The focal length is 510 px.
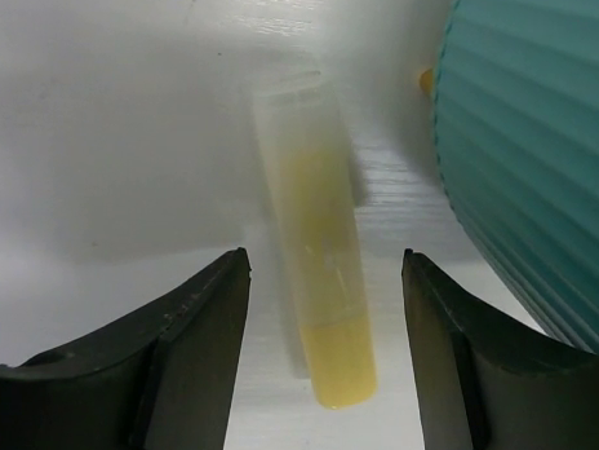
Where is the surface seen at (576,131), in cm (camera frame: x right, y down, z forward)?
(4.2, -1.4, 7.3)

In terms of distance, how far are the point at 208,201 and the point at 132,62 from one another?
1.73 inches

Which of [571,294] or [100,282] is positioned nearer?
[571,294]

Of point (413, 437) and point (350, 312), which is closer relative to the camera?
point (350, 312)

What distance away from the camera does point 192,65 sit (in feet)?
0.435

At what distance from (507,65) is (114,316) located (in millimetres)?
137

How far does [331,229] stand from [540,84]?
0.088 meters

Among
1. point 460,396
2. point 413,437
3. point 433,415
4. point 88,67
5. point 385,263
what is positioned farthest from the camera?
point 413,437

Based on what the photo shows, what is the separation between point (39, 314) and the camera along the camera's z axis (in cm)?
16.1

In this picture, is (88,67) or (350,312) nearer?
(88,67)

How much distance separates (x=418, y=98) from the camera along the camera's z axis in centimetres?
15.0

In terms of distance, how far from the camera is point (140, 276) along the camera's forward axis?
16.1 cm

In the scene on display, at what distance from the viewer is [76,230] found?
0.491 feet

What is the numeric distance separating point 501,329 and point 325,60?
3.45 inches

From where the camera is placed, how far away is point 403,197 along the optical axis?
0.166m

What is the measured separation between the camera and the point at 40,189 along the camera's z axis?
0.142 m

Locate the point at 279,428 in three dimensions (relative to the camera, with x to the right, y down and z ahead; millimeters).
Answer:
(-8, 82, 210)

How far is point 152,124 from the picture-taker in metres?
0.139

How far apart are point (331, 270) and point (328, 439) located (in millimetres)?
93

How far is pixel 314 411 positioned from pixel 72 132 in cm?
14.0

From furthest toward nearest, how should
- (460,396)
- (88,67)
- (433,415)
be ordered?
(88,67), (433,415), (460,396)

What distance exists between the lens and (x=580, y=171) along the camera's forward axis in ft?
0.238

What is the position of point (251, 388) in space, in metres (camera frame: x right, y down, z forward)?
(-0.018, 0.061, 0.195)
